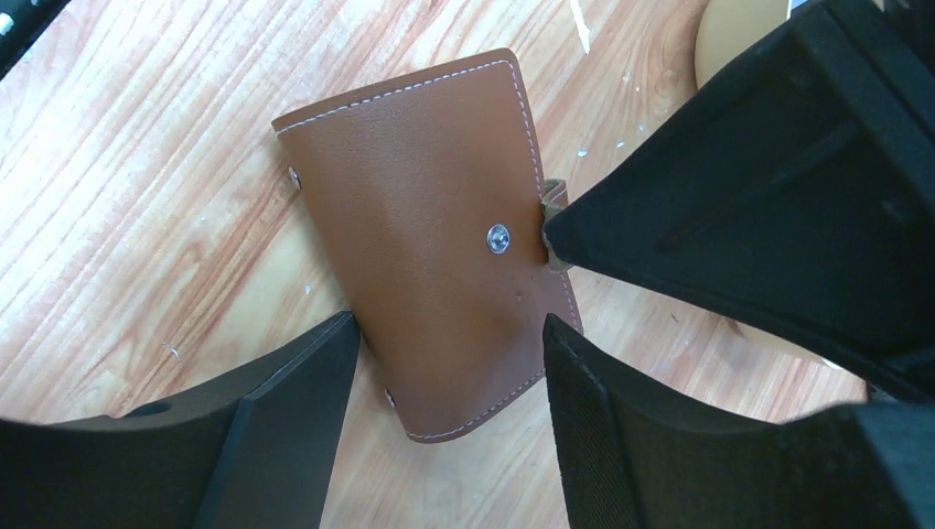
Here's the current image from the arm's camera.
Prompt: Could you work out how far sideways the hand must move to line up with the brown leather card holder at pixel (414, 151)?
Response: Left by 0.3 in.

Prompt: Would the brown leather card holder remain out ahead of the end effector after it moves 2 in forward? (yes/no)
Response: No.

